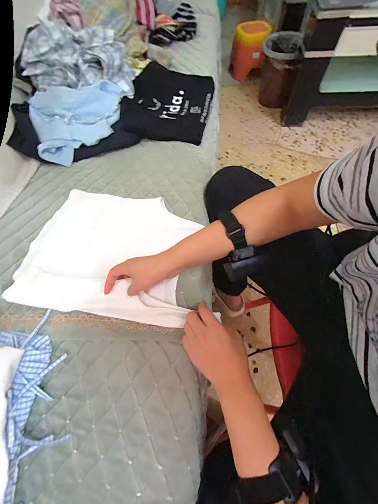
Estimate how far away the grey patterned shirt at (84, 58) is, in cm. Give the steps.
Edges: (20, 65), (134, 73)
Real size ≈ 36.4 cm
Size in the image = sqrt((134 - 20)^2 + (73 - 65)^2) = 114 px
Focal length ≈ 210 px
Distance = focal length * real size / size in the image = 210 * 36.4 / 114 = 67.1 cm
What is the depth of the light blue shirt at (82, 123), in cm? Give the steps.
Edges: (29, 115), (119, 115)
Real size ≈ 27.2 cm
Size in the image = 119 - 29 = 90 px
Distance = focal length * real size / size in the image = 210 * 27.2 / 90 = 63.5 cm
